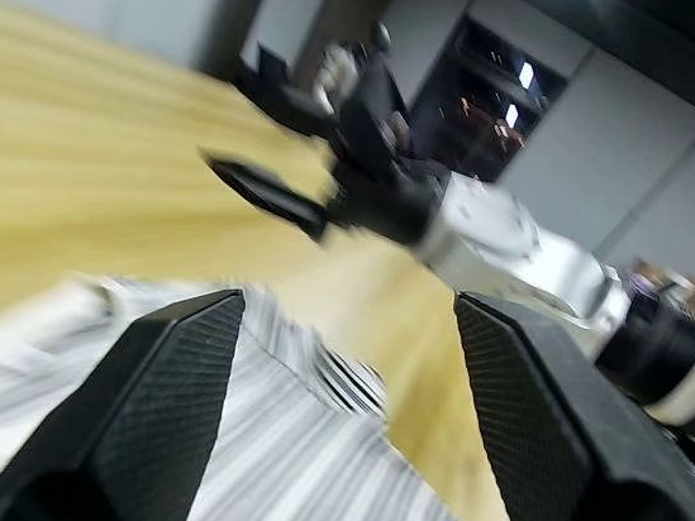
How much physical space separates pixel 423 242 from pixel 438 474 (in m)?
0.202

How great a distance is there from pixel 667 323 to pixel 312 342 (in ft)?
0.887

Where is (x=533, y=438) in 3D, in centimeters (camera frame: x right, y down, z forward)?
(3.0, 2.8, 5.9)

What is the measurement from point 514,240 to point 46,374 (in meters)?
0.288

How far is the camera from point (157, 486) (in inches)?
2.45

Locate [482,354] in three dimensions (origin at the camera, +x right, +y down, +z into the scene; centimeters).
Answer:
(3.0, 2.1, 8.1)

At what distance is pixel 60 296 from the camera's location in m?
0.263

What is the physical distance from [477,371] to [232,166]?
0.634 feet

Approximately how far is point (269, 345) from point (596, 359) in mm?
244

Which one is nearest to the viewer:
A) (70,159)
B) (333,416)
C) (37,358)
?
(37,358)

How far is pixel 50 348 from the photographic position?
22.8 cm

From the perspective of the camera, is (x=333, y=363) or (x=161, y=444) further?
(x=333, y=363)

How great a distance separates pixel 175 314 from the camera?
7.6cm

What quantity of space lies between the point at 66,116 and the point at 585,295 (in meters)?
0.572

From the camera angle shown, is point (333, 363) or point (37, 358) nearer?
point (37, 358)

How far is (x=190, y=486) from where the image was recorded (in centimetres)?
7.3

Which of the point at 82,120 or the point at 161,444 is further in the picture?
the point at 82,120

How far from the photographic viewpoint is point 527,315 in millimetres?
73

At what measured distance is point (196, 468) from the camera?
0.076m

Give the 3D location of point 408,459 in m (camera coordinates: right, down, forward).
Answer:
(0.051, 0.167, 0.310)

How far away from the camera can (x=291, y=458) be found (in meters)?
0.251

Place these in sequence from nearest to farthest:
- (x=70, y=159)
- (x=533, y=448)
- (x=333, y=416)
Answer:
(x=533, y=448) < (x=333, y=416) < (x=70, y=159)

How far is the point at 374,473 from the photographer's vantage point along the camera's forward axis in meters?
0.279
